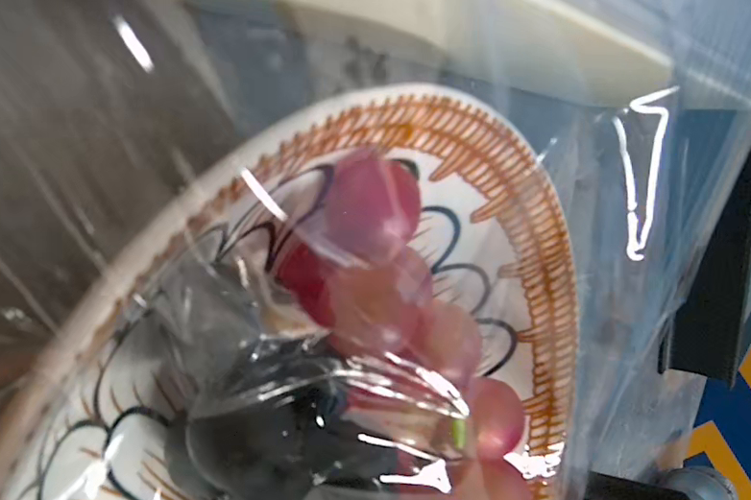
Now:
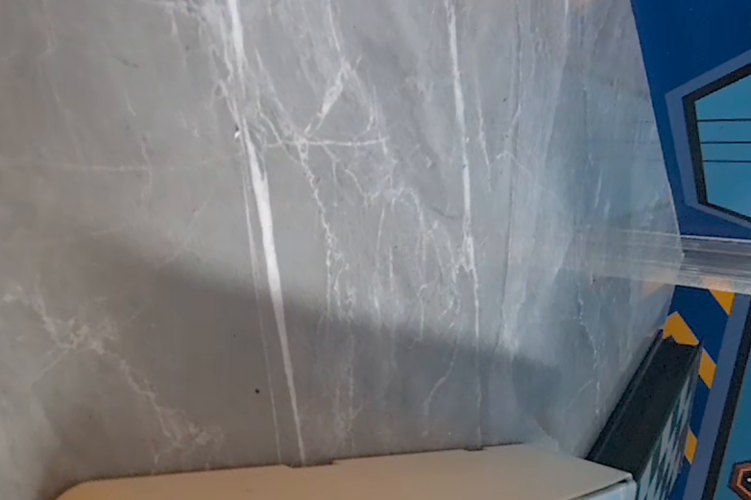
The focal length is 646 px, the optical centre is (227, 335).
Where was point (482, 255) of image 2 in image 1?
out of view
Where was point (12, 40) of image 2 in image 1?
out of view
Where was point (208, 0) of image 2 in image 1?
out of view
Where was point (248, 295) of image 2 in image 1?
out of view
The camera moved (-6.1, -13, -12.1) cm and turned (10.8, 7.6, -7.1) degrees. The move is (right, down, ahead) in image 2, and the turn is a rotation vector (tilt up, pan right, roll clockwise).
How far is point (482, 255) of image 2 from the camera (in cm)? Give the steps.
In image 1: out of view, so can't triangulate
Estimated depth ≈ 29.8 cm
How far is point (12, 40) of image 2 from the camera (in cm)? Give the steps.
In image 1: out of view, so can't triangulate
Estimated depth ≈ 11.9 cm
